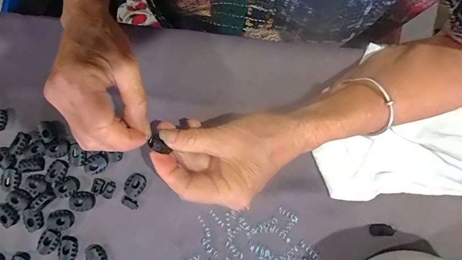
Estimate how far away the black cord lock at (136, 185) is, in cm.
27.5
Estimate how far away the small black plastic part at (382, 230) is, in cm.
26.8
